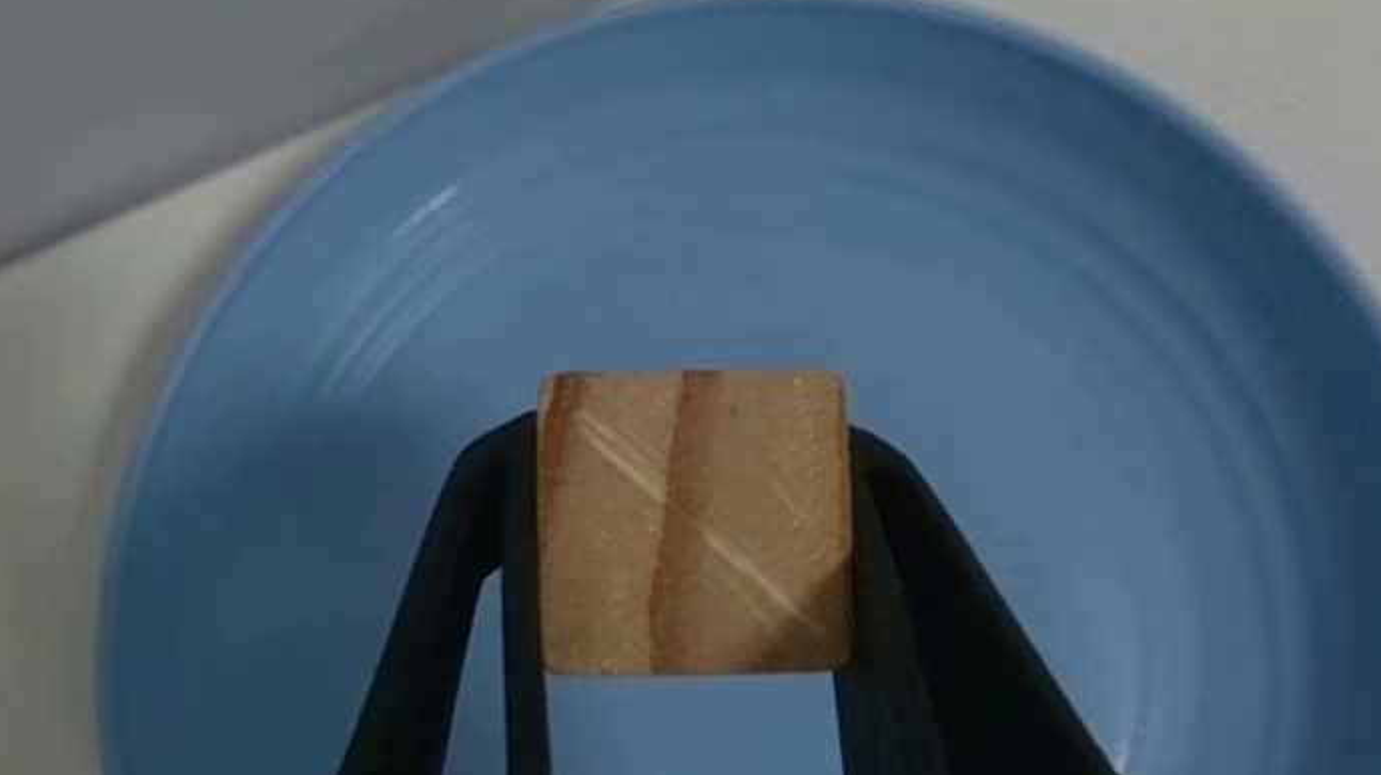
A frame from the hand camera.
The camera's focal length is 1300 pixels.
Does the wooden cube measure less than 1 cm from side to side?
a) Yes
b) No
b
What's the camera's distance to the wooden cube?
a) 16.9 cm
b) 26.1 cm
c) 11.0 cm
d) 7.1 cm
c
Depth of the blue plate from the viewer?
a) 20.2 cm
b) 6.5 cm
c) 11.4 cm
a
